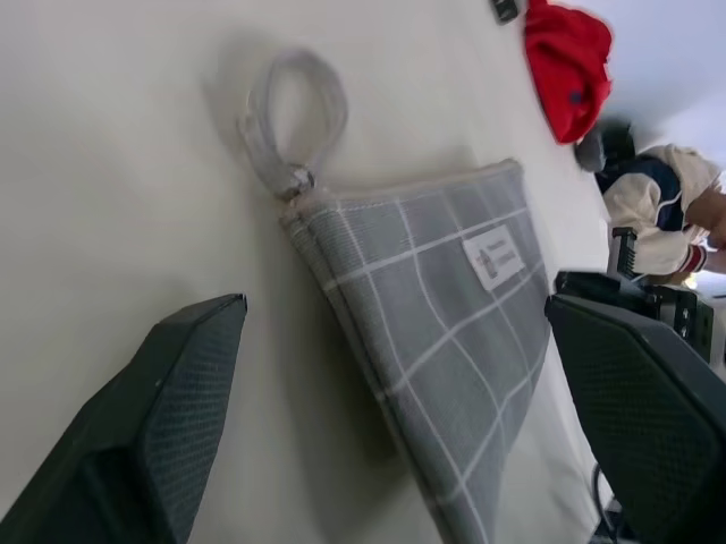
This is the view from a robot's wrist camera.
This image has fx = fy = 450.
**Question:** Which has more distance from the camera: the surface at [297, 196] or the surface at [511, 331]?
(1) the surface at [297, 196] (2) the surface at [511, 331]
**Answer:** 2

**Question:** Which has more distance from the camera: the surface at [210, 153] or the surface at [707, 379]?
(1) the surface at [210, 153] (2) the surface at [707, 379]
**Answer:** 1

**Question:** Which has more distance from the camera: the surface at [430, 151] or the surface at [120, 390]?
(1) the surface at [430, 151] (2) the surface at [120, 390]
**Answer:** 1

**Question:** Checking: how far is the surface at [120, 390] from the surface at [297, 196]?
(1) 15.6 cm (2) 4.0 cm (3) 7.9 cm
**Answer:** 3

